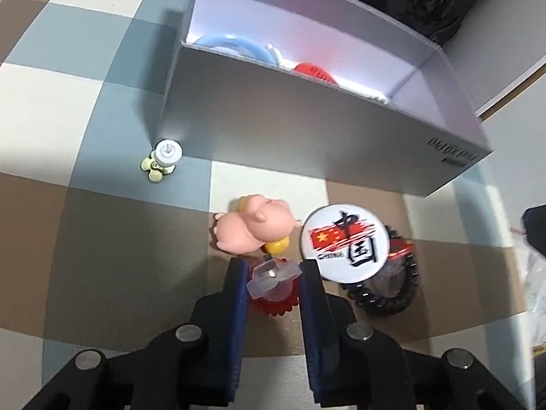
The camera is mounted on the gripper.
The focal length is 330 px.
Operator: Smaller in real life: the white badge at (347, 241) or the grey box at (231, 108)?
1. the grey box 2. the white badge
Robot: 2
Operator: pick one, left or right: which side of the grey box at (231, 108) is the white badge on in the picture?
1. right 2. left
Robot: 1
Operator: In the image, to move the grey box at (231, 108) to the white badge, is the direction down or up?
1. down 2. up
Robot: 1
